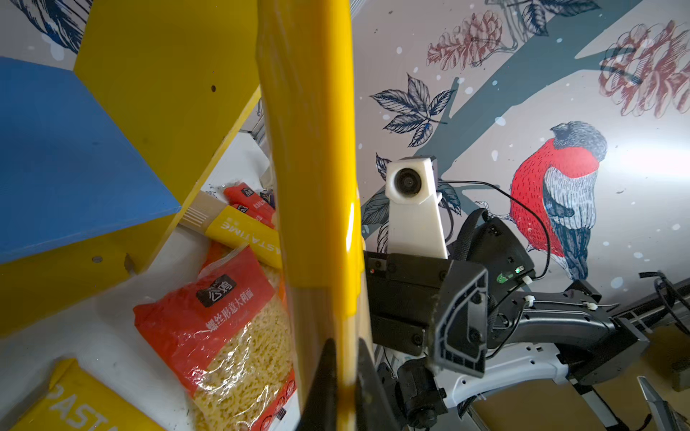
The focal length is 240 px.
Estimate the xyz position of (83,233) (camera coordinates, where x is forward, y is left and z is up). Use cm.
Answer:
(20.1, 21.6, -1.8)

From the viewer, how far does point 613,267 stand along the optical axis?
22.02 inches

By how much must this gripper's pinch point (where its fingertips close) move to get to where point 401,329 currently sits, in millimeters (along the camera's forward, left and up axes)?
(88, -43, -34)

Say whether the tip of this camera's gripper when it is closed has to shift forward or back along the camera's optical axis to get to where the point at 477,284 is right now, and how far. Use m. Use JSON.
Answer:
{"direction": "forward", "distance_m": 0.057}

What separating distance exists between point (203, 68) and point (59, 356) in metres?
0.308

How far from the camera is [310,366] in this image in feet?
0.291

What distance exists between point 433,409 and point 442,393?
2.9 cm

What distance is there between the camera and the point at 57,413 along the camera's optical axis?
0.689ft

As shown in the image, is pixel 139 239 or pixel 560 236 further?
pixel 560 236

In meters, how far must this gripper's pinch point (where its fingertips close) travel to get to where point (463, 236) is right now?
0.204

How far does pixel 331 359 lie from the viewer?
7.8 centimetres

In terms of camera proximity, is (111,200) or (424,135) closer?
(111,200)

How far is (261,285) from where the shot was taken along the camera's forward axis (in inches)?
14.72

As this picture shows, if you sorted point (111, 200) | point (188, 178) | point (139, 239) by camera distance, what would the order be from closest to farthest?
point (111, 200)
point (188, 178)
point (139, 239)

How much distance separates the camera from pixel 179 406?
11.22 inches

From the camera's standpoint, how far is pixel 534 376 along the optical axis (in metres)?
0.376

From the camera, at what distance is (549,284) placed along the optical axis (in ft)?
2.010

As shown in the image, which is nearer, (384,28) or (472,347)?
(472,347)

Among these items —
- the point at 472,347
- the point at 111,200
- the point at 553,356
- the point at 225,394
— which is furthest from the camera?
the point at 553,356

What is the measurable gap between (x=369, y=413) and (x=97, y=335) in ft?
1.193

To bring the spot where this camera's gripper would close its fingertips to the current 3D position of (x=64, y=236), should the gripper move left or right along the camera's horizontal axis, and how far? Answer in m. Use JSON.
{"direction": "left", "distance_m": 0.218}

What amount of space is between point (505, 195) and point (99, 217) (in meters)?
0.745

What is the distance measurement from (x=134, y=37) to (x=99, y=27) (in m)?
0.052

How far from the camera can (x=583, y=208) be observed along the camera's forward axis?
55.9cm

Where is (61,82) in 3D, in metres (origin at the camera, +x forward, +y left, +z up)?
(0.265, 0.310, 0.132)

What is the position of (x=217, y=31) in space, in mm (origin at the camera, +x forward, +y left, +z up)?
(217, 113, 151)

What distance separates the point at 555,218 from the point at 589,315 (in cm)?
34.0
